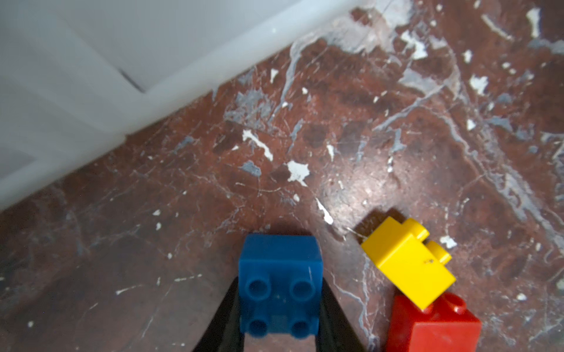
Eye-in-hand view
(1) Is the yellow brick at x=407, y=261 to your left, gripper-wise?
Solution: No
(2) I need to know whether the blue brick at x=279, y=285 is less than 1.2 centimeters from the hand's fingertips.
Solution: No
